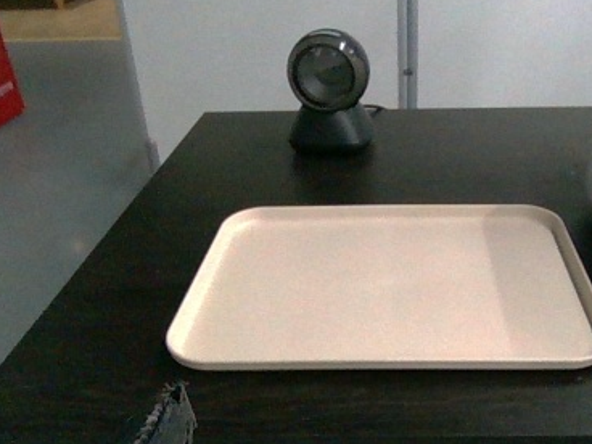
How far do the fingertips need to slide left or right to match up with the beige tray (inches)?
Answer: Left 1.9 in
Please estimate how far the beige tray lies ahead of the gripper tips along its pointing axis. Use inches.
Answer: Roughly 13.8 in
